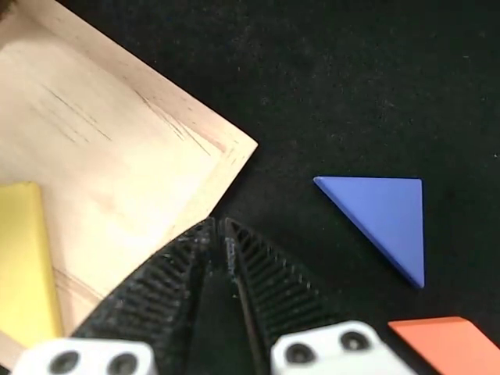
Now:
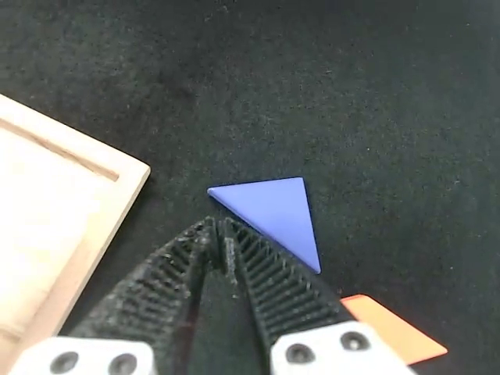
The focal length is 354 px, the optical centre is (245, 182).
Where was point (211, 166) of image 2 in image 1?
[320, 151]
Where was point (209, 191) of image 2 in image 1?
[315, 179]
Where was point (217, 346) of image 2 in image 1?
hidden
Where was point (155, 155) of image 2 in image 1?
[263, 130]
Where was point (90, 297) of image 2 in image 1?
hidden
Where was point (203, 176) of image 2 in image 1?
[311, 160]
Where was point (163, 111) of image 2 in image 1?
[276, 79]
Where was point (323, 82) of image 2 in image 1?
[456, 69]
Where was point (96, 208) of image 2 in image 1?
[197, 181]
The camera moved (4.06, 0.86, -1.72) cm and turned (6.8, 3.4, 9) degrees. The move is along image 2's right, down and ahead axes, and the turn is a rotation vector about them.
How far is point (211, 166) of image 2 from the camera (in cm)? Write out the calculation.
Same point in image 1: (320, 151)
Lens distortion: small
Corrected for the turn = (320, 151) rotated by (-6.8, -3.4, -9) degrees = (296, 184)
Shift in x = 296 - 211 = 85 px
Pixels from centre = 296 - 245 = 51 px
Depth = (focal length * move right - pixels from centre * move ahead) / shift = (354 * 4.06 - 51 * (-1.72)) / 85 = (1437.24 - (-87.72)) / 85 = 1524.96 / 85 = 17.9 cm
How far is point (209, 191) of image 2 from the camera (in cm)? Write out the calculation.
Same point in image 1: (315, 179)
Lens distortion: small
Corrected for the turn = (315, 179) rotated by (-6.8, -3.4, -9) degrees = (296, 212)
Shift in x = 296 - 209 = 87 px
Pixels from centre = 296 - 245 = 51 px
Depth = (focal length * move right - pixels from centre * move ahead) / shift = (354 * 4.06 - 51 * (-1.72)) / 87 = (1437.24 - (-87.72)) / 87 = 1524.96 / 87 = 17.5 cm
